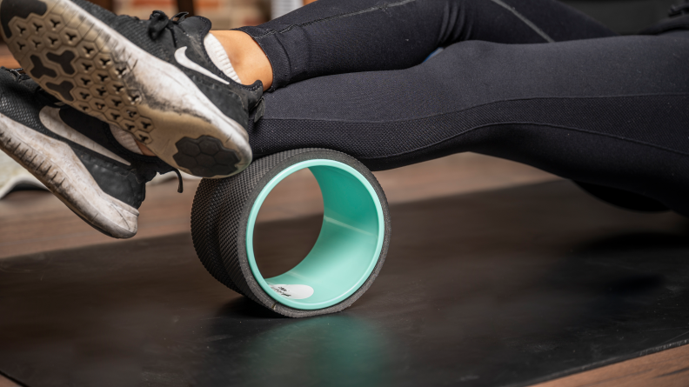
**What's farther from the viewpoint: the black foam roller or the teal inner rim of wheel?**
the teal inner rim of wheel

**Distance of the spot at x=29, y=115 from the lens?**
about 73.0cm

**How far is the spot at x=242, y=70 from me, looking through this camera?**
about 75.7cm

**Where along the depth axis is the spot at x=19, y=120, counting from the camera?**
about 72.4cm

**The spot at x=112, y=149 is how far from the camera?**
about 75.6cm

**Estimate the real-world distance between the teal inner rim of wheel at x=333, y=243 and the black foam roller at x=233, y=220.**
about 15.3cm

